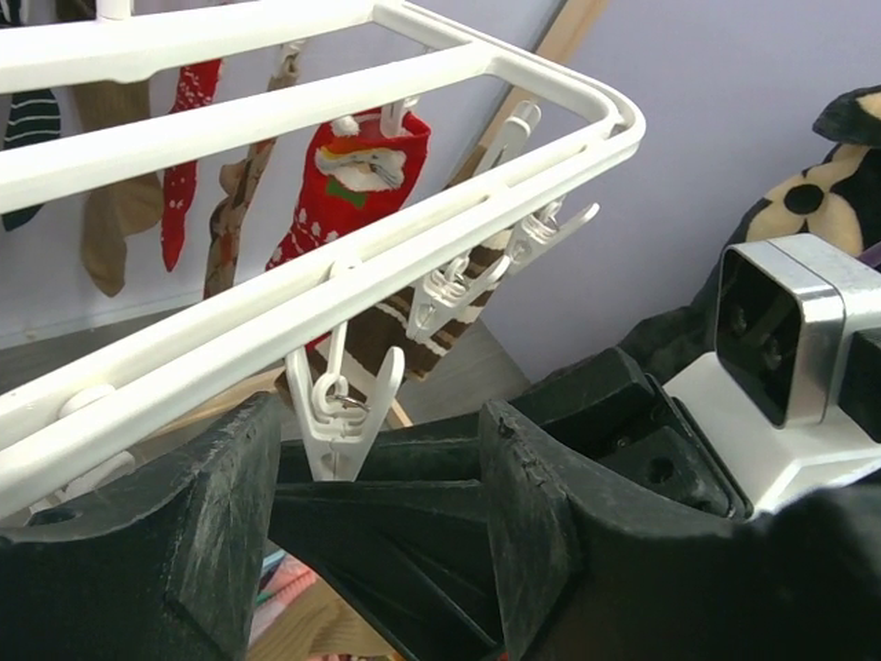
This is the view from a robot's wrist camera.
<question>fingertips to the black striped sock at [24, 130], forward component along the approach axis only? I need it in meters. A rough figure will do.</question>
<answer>0.31 meters ahead.</answer>
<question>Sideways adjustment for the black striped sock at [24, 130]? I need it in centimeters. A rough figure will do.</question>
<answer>Maybe 26 centimeters to the left.</answer>
